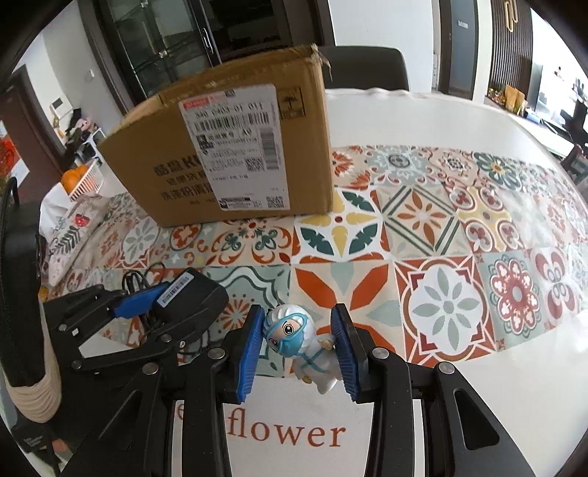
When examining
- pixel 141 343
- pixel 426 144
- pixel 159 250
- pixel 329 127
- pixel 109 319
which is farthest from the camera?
pixel 329 127

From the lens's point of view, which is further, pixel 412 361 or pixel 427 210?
pixel 427 210

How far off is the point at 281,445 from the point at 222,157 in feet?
0.78

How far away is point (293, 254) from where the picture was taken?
213 millimetres

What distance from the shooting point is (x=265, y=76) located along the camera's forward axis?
4.46 inches

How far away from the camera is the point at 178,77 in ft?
3.45

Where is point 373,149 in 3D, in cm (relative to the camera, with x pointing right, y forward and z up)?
(10.9, 28.6, 14.7)

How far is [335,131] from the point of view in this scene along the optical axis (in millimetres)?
331

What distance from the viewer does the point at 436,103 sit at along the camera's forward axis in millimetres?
375

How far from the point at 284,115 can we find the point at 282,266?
0.426 ft

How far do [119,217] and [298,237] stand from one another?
0.35 metres

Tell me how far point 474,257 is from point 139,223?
1.460 feet

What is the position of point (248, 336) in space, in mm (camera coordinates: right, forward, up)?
(-20, 87, -34)

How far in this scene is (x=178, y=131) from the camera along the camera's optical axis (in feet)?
0.49

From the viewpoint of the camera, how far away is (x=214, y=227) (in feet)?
0.83

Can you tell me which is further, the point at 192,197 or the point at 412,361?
the point at 192,197

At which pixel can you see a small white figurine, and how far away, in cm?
[305,345], 10.0 cm

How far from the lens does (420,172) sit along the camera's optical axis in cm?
24.8

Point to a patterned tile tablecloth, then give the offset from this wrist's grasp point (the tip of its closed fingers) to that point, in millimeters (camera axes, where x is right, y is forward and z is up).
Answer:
(423, 239), offset (122, 68, 50)
